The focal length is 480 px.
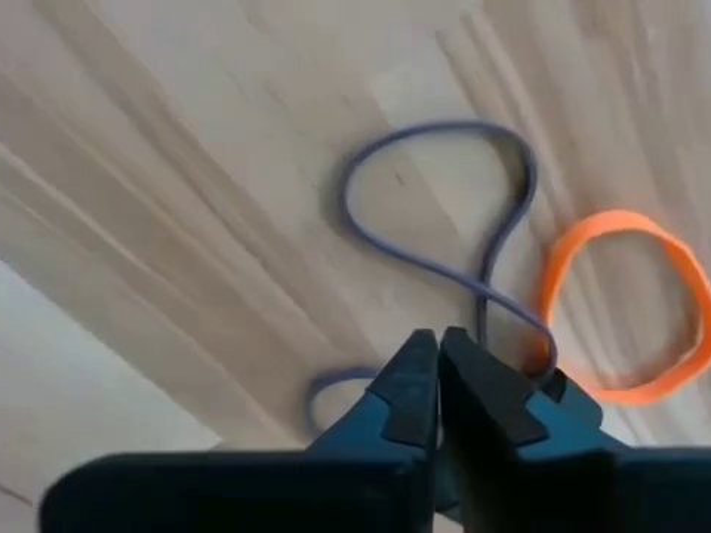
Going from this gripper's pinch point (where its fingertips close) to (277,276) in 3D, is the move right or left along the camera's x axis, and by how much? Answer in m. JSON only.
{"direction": "left", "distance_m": 0.039}

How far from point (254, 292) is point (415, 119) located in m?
0.057

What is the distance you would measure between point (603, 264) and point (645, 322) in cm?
2.6

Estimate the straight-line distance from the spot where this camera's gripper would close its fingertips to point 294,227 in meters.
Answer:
0.045

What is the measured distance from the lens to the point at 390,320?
0.418 ft

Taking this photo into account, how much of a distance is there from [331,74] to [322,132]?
12 mm

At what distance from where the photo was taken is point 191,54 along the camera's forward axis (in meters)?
0.098

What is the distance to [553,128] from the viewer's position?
108 mm

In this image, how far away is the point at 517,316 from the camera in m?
0.129

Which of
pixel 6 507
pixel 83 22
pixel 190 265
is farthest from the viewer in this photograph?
pixel 6 507

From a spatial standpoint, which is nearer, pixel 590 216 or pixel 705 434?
pixel 590 216

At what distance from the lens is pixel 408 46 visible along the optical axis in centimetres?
9.9

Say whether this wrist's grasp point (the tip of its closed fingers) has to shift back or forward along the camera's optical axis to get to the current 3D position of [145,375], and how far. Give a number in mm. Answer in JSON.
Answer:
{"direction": "forward", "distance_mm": 22}

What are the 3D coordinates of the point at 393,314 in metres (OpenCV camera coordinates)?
(0.010, 0.013, 0.127)

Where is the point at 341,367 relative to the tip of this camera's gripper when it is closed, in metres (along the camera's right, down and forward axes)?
(-0.024, 0.009, 0.025)

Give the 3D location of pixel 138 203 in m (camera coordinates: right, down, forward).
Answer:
(-0.047, -0.014, 0.110)

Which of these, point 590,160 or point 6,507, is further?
point 6,507

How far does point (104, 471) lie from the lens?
0.116 ft

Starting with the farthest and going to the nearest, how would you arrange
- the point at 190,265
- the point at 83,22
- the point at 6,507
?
the point at 6,507, the point at 190,265, the point at 83,22

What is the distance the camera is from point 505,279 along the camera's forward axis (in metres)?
0.124

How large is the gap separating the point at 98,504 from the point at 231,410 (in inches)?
4.09

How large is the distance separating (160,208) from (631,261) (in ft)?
0.392

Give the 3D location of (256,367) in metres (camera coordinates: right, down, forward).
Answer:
(-0.026, 0.027, 0.131)

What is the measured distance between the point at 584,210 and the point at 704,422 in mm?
98

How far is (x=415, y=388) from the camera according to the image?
2.87 inches

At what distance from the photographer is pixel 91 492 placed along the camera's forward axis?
36 millimetres
